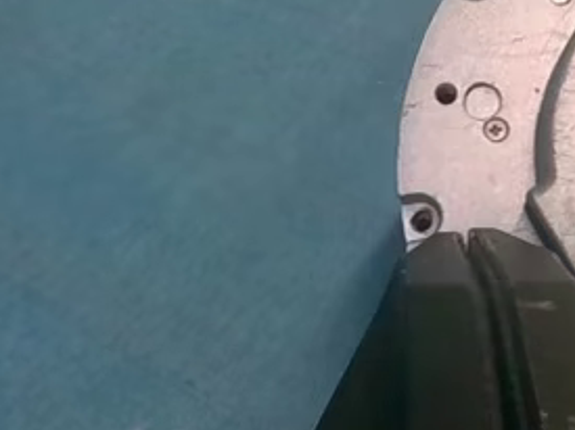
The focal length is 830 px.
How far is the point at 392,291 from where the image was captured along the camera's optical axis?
0.280 ft

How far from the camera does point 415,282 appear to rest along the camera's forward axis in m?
0.083

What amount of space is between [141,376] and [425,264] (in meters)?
0.062

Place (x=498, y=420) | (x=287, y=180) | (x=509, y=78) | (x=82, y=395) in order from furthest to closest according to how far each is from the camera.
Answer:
(x=287, y=180) → (x=82, y=395) → (x=509, y=78) → (x=498, y=420)

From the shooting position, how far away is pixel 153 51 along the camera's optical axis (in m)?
0.180

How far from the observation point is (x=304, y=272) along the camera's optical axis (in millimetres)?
144

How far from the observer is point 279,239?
148mm

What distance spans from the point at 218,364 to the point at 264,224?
2.8cm

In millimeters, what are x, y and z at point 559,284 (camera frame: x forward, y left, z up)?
(82, -28, -7)

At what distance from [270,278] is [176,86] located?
0.172 feet

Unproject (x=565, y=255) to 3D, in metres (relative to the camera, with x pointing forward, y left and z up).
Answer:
(0.100, -0.035, -0.005)

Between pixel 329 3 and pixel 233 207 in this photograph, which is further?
pixel 329 3

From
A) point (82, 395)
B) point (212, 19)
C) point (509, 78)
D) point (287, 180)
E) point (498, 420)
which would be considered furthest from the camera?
point (212, 19)

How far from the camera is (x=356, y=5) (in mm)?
186

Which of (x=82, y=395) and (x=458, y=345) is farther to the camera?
(x=82, y=395)

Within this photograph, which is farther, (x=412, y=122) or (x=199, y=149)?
(x=199, y=149)

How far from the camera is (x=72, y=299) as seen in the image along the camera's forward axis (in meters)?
0.144

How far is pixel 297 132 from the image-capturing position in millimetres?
163

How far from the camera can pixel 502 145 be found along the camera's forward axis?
0.108m

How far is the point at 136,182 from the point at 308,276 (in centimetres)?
3.9

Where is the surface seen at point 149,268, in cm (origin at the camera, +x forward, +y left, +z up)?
(14.7, 2.4, -0.9)

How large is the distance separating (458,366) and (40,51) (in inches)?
5.56
